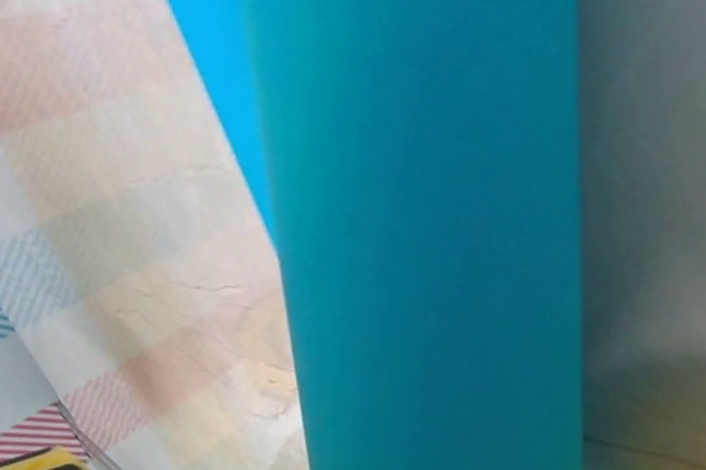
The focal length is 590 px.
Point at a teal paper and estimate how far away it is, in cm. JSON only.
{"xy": [418, 51], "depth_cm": 5.3}
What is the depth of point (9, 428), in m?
0.582
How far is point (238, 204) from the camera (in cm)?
13.3
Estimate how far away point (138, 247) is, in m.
0.192
